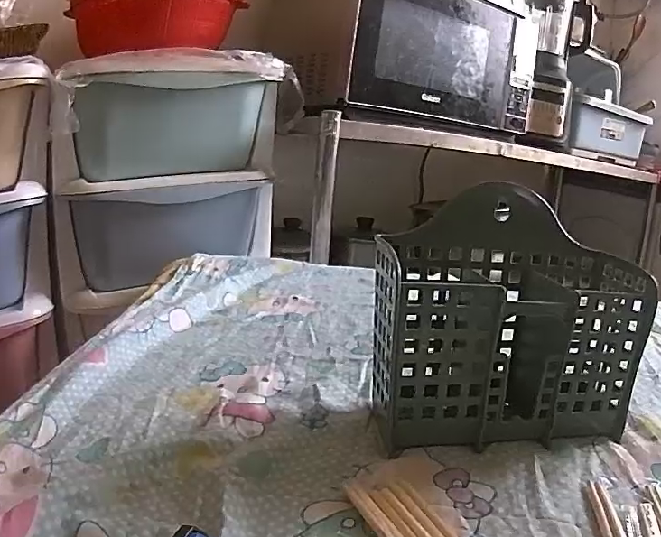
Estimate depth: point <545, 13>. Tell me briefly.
The camera sees point <545, 13> at a depth of 1.178 meters.
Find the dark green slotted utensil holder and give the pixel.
<508, 332>
